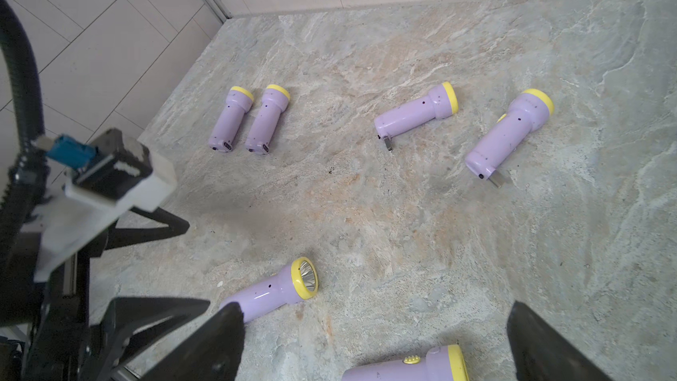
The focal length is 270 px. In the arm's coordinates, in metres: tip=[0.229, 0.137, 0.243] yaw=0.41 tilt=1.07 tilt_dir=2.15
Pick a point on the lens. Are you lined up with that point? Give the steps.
Lens: at (306, 278)
Where the gripper would land, going straight down: (434, 339)
Gap right in the image ≈ -0.147 m
Gap up in the image ≈ 0.058 m
Image right, in the arm's axes = (cos(yaw), sin(yaw)) = (cos(0.41), sin(0.41)) = (0.917, 0.399)
Image up, in the arm's axes = (-sin(yaw), cos(yaw)) = (-0.399, 0.917)
Move = gap right × image right + gap up × image up = -0.147 × (0.917, 0.399) + 0.058 × (-0.399, 0.917) = (-0.158, -0.005) m
Goal = tip + move = (0.229, 0.137) + (-0.158, -0.005) = (0.071, 0.132) m
Distance to move = √((-0.158)² + (-0.005)²) = 0.158 m
Lined up (within 0.02 m)? 0.158 ≥ 0.02, so no
